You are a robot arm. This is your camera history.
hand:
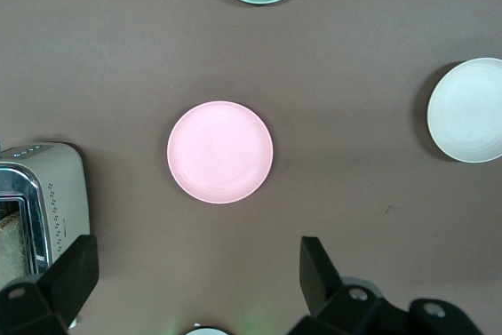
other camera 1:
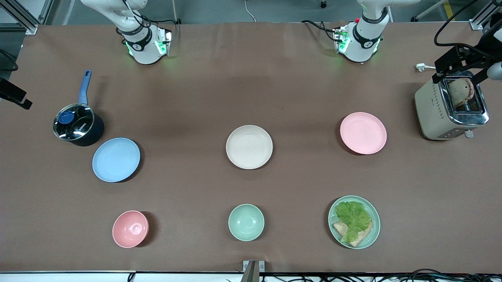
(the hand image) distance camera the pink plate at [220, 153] 26.4 inches
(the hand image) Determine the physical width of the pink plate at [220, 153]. 7.9 inches
